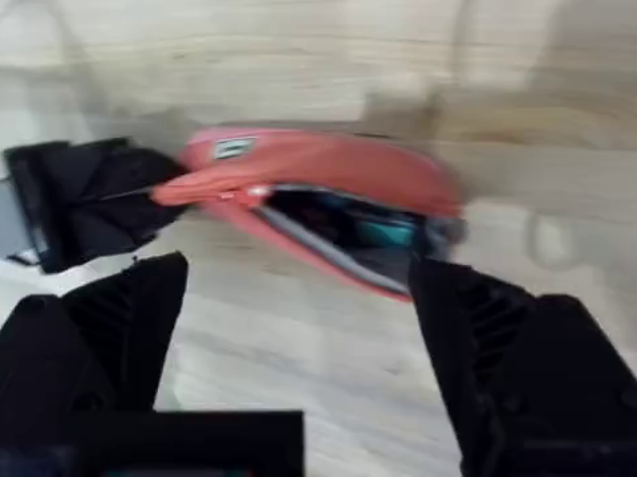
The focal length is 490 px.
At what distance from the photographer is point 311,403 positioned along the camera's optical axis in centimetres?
49.8

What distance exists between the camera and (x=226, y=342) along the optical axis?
20.21 inches

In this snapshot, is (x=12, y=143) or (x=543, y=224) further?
(x=12, y=143)

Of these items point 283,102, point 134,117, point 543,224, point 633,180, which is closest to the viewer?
point 633,180

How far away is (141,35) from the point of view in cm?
40.3

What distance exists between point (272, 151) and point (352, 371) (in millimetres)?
235

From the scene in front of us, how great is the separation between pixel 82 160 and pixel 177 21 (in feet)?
0.447

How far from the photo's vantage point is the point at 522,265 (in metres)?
0.355

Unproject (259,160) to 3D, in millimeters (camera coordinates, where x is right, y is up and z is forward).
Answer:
(-39, 51, 315)

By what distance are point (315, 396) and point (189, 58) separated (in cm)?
33.9

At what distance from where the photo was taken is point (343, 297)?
42.9cm

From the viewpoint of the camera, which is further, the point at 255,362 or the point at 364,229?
the point at 255,362

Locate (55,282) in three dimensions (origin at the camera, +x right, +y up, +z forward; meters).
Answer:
(-0.332, -0.056, 0.598)

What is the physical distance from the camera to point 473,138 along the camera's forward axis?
33.3cm

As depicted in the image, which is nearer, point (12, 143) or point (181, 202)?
point (181, 202)

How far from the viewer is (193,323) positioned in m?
0.524

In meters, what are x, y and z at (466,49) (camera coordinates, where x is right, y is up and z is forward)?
(0.094, 0.121, 0.313)

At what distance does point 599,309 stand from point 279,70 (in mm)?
287

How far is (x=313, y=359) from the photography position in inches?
18.58

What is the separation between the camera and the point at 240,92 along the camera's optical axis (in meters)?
0.388

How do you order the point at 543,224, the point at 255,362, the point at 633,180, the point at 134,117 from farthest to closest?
the point at 255,362 → the point at 134,117 → the point at 543,224 → the point at 633,180

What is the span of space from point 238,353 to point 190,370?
82 mm

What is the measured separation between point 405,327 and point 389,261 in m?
0.109
